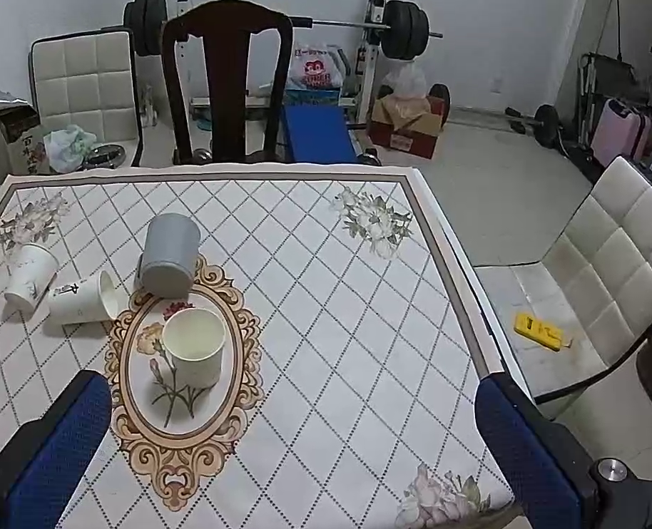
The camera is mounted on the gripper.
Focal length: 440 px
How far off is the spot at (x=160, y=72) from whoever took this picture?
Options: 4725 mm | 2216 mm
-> 2216 mm
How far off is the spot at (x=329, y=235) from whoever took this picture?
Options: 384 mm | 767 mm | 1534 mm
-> 767 mm
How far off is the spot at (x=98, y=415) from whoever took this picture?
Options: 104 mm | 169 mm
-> 104 mm
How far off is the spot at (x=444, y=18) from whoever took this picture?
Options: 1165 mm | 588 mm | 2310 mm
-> 2310 mm
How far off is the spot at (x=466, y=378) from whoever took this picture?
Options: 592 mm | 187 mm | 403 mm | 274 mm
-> 592 mm
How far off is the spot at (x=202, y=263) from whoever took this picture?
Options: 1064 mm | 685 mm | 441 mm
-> 685 mm
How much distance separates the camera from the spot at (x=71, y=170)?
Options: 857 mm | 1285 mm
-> 1285 mm
